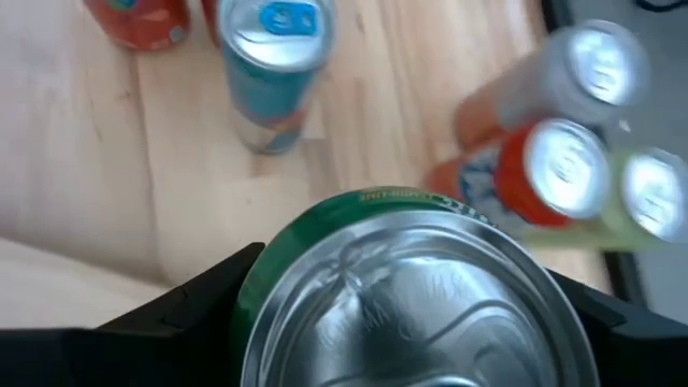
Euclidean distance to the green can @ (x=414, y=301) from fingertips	2.2 inches.
